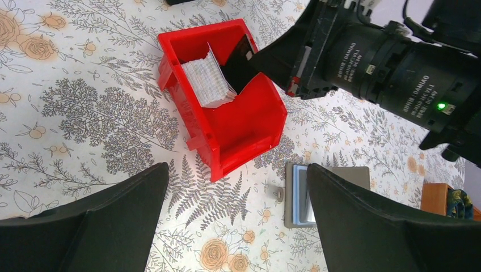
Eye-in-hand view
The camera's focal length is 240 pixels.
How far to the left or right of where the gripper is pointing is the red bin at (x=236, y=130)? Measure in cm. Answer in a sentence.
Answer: The horizontal offset in the image from the tool tip to the red bin is 0.7 cm left.
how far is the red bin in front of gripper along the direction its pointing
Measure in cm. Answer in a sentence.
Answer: Only counting the approach direction, the red bin is forward of the fingertip plane by 16.8 cm.
